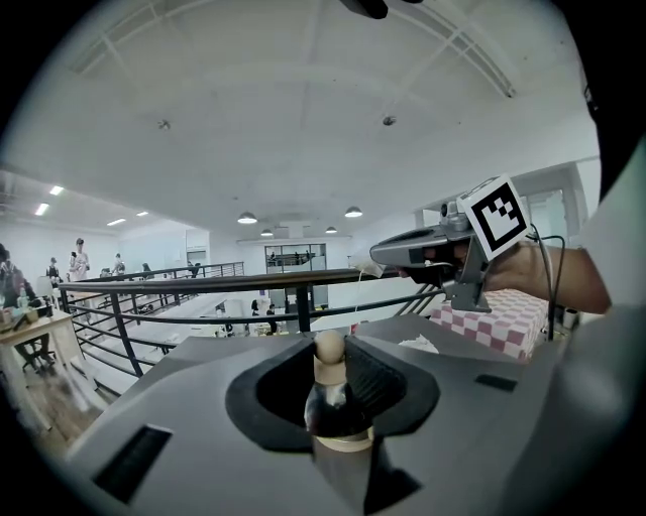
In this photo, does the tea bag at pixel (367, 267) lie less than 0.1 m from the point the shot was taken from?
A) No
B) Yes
A
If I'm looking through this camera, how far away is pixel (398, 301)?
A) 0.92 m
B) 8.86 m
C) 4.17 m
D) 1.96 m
A
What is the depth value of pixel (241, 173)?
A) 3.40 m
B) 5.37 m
A
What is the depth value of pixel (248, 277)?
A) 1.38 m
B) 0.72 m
B
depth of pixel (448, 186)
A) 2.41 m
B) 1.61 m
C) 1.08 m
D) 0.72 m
A
